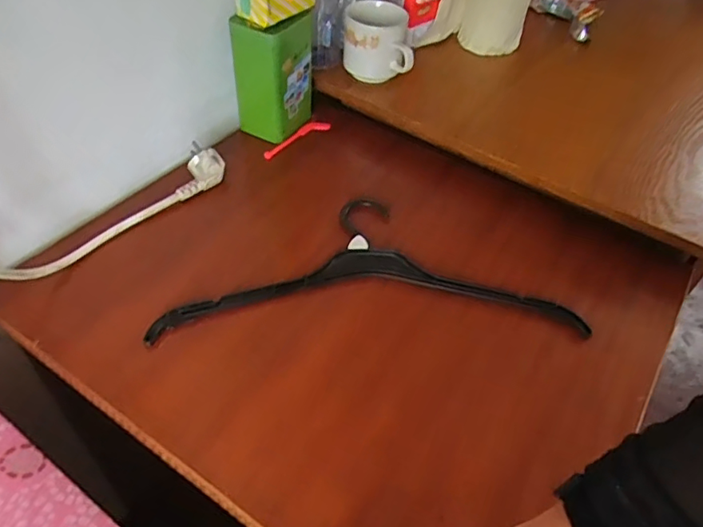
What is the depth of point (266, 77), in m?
0.623
